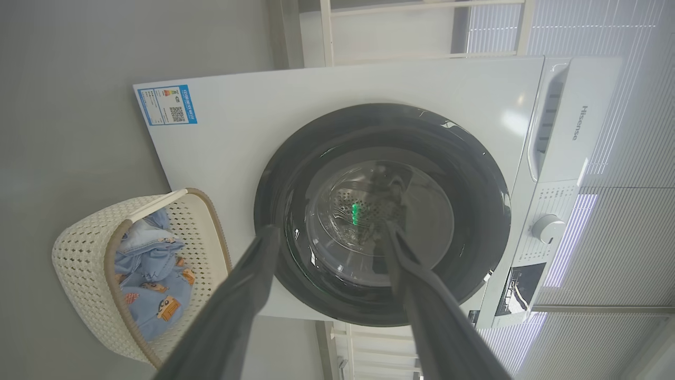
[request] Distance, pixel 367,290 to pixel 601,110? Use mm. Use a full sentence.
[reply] The direct distance between pixel 367,290 and pixel 601,110 works out to 508mm.
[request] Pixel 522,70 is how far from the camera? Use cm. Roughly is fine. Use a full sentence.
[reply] The range from the camera to pixel 522,70 is 35cm.
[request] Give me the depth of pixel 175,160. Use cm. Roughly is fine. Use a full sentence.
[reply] Measured from the camera, pixel 175,160 is 50cm away.
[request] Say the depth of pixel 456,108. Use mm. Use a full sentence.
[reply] Pixel 456,108 sits 388mm from the camera.
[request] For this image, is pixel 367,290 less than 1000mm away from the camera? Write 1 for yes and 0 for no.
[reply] 1
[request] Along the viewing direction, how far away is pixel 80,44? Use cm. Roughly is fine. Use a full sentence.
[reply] Pixel 80,44 sits 38cm from the camera.
